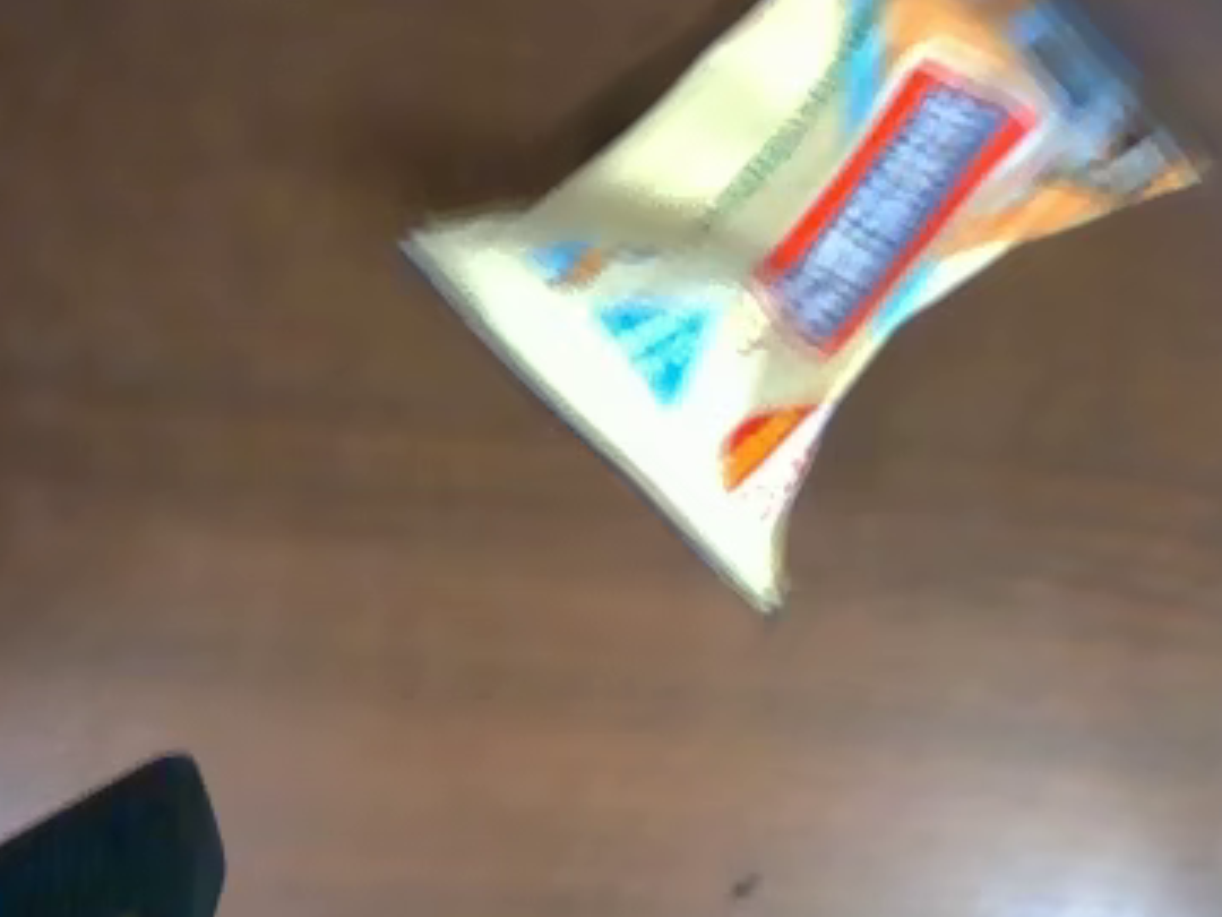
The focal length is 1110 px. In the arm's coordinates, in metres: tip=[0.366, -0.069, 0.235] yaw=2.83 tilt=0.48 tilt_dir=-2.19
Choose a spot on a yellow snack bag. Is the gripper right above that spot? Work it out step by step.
Yellow snack bag: at (904, 127)
Spot straight below the gripper: (637, 529)
Gap right in the picture ≈ 0.070 m
Gap up in the picture ≈ 0.114 m
Picture right, in the arm's axes = (cos(yaw), sin(yaw)) = (cos(2.83), sin(2.83)) = (-0.952, 0.307)
Picture up, in the arm's axes = (-sin(yaw), cos(yaw)) = (-0.307, -0.952)
Move = gap right × picture right + gap up × picture up = 0.070 × (-0.952, 0.307) + 0.114 × (-0.307, -0.952) = (-0.102, -0.087) m
Target = tip + move = (0.366, -0.069) + (-0.102, -0.087) = (0.264, -0.156) m
Distance to move = √((-0.102)² + (-0.087)²) = 0.134 m
Lined up (within 0.02 m)? 0.134 ≥ 0.02, so no
